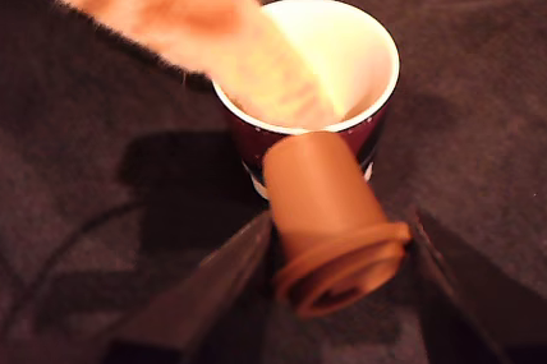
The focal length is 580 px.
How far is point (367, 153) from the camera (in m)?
0.261
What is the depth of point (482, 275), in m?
0.094
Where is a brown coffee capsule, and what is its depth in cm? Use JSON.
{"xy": [343, 247], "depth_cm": 10.8}
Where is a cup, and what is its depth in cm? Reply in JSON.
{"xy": [343, 42], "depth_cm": 28.0}
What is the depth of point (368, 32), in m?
0.268
